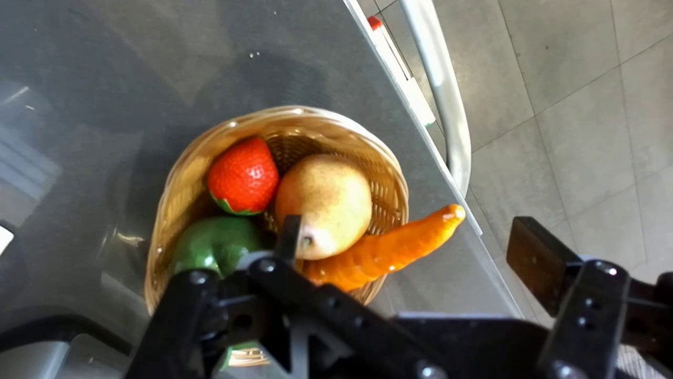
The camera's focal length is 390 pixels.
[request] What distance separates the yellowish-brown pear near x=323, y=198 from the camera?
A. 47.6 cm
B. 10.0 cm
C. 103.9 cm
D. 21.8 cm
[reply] D.
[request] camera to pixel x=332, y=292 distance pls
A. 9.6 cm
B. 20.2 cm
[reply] A.
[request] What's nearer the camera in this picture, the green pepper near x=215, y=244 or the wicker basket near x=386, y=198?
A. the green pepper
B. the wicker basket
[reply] A.
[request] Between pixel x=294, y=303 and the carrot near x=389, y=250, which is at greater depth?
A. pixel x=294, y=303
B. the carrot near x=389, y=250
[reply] B.
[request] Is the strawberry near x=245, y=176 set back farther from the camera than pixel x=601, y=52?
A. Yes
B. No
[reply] B.
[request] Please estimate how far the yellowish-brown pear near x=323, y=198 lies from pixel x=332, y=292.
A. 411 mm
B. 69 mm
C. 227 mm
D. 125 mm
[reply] D.
